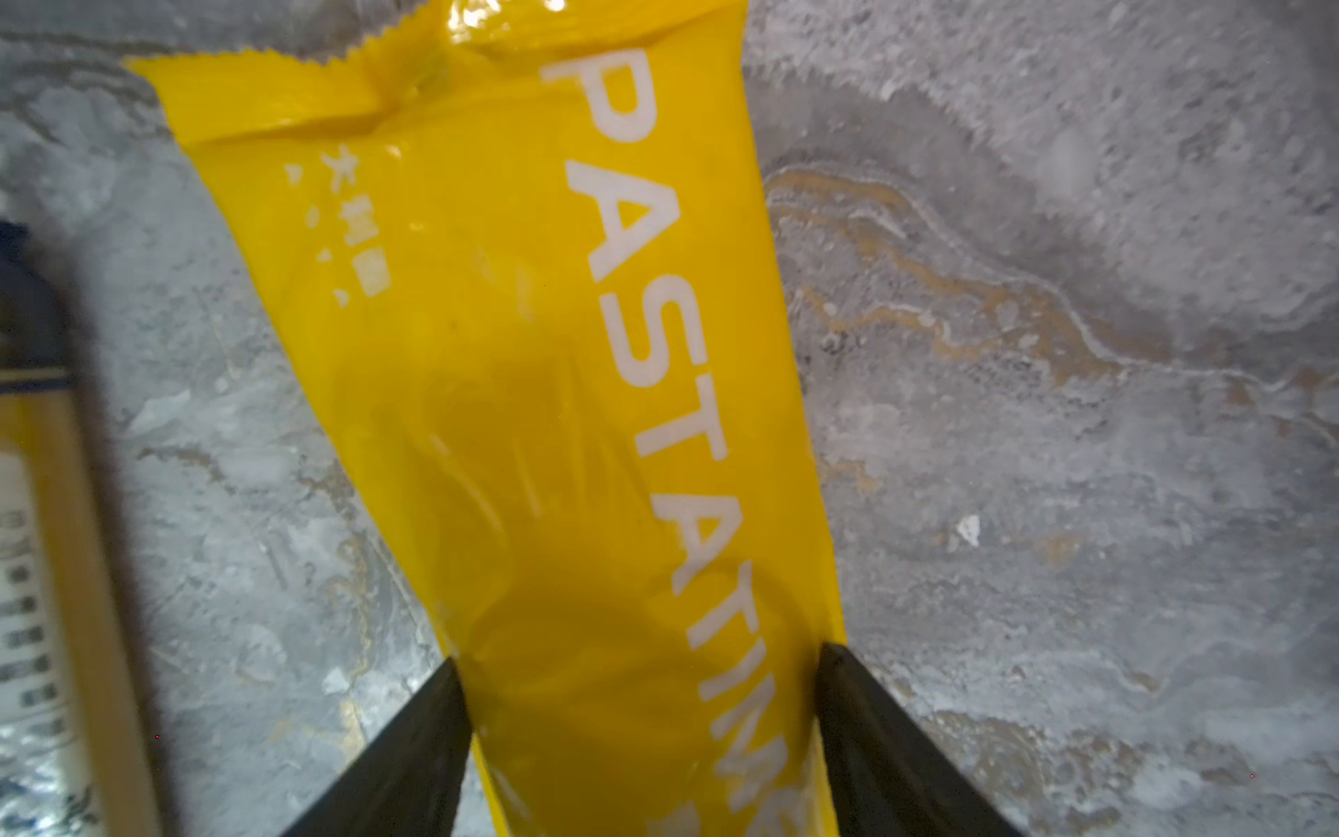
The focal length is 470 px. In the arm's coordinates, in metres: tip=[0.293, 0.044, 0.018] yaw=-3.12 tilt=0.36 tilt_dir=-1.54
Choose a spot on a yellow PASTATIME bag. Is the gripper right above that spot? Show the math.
Yellow PASTATIME bag: at (490, 190)
Going straight down, the gripper lands at: (633, 646)
Error right in the picture ~ -0.022 m
Error up in the picture ~ 0.083 m
Picture right, in the arm's axes = (cos(yaw), sin(yaw)) = (cos(-3.12), sin(-3.12)) = (-1.000, -0.022)
Picture up, in the arm's axes = (-sin(yaw), cos(yaw)) = (0.022, -1.000)
Move = error right * picture right + error up * picture up = -0.022 * (-1.000, -0.022) + 0.083 * (0.022, -1.000) = (0.024, -0.083) m
Target = tip + move = (0.293, 0.044) + (0.024, -0.083) = (0.317, -0.039) m
Distance to move = sqrt(0.024**2 + (-0.083)**2) = 0.086 m
Lined up (within 0.02 m)? 0.086 >= 0.02, so no
